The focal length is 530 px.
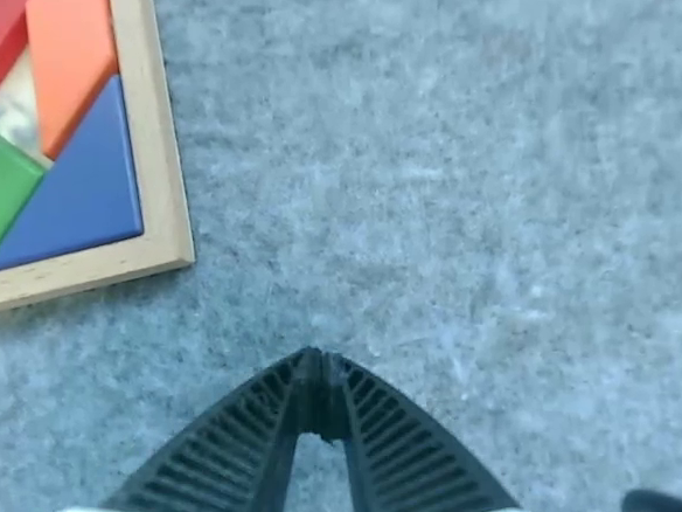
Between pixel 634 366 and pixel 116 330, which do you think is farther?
pixel 116 330

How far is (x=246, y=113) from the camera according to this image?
153 millimetres

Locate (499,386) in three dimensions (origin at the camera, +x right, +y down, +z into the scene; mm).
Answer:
(39, 32, 129)

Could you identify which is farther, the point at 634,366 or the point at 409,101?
the point at 409,101

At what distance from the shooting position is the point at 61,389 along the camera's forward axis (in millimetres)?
148

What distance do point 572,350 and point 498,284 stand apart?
24 millimetres

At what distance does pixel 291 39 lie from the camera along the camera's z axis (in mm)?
154

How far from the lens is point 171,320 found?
5.77 inches

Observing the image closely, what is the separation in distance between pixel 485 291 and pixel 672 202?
5.1cm

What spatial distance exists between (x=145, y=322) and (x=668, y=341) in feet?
0.442

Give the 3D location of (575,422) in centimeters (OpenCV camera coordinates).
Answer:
(5.6, 4.0, 12.5)

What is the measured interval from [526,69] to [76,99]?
0.410 ft

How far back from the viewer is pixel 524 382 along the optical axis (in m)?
0.128

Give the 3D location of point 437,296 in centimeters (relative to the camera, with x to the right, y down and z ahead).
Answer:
(2.5, 1.0, 13.5)

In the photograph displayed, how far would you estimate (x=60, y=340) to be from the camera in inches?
5.95

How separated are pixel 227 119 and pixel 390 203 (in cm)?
5.4

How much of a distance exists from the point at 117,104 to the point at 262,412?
0.099m

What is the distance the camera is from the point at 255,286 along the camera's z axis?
0.144 metres

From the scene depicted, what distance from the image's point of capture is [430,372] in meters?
0.132

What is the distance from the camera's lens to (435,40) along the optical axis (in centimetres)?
14.7
